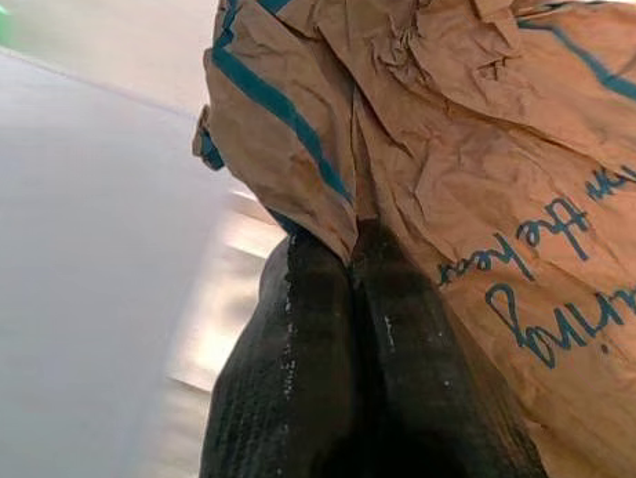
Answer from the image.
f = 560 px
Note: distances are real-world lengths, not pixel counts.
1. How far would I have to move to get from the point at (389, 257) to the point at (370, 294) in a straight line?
roughly 0.8 centimetres
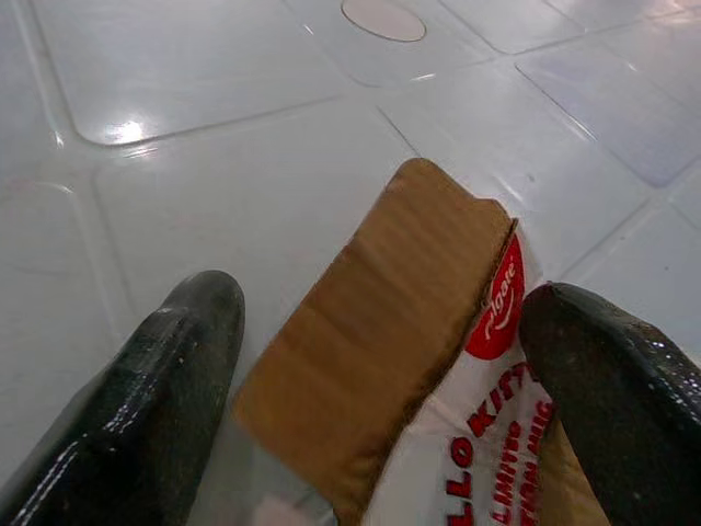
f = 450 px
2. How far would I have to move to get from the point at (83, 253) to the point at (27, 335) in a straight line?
roughly 2.3 centimetres
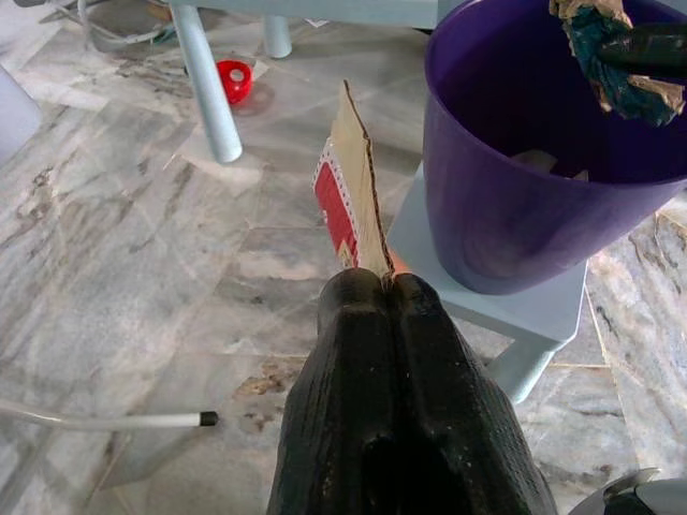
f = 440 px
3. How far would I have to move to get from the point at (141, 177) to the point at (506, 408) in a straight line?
roughly 118.6 centimetres
